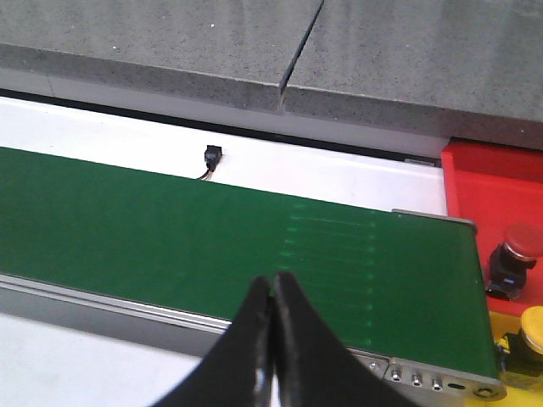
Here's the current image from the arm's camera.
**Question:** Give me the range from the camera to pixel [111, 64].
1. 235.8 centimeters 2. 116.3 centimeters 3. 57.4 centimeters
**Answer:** 3. 57.4 centimeters

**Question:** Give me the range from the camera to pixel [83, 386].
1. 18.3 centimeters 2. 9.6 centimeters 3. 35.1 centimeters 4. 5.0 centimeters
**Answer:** 3. 35.1 centimeters

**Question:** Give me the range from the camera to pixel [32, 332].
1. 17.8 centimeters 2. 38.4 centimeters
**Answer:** 2. 38.4 centimeters

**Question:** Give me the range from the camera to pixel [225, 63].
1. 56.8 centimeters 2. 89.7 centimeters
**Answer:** 1. 56.8 centimeters

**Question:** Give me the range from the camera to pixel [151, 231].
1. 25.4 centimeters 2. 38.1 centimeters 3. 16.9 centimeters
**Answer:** 2. 38.1 centimeters

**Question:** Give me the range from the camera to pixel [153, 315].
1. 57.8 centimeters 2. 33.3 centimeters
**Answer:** 2. 33.3 centimeters

